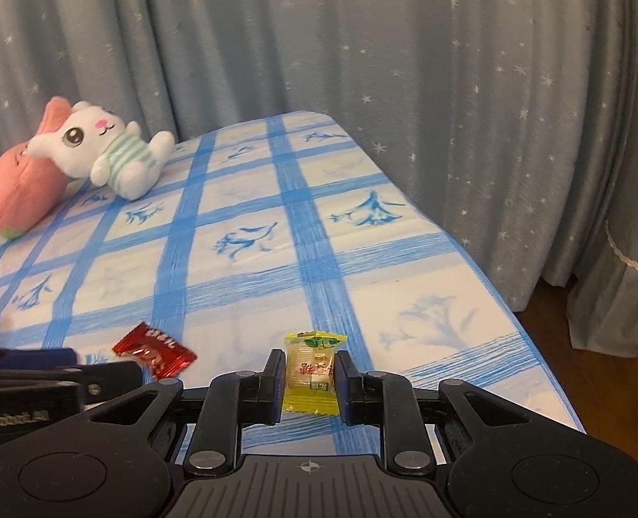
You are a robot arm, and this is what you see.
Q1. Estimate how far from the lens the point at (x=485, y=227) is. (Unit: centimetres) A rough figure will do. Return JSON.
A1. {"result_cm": 97}

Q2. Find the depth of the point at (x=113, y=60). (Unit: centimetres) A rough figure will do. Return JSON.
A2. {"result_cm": 47}

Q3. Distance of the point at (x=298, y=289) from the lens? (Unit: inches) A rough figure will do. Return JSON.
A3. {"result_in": 10}

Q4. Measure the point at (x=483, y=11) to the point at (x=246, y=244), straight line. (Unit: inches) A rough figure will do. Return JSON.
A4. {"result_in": 31}

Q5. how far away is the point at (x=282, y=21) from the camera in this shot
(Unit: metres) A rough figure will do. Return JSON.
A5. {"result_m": 0.55}

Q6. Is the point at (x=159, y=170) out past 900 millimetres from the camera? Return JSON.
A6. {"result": false}

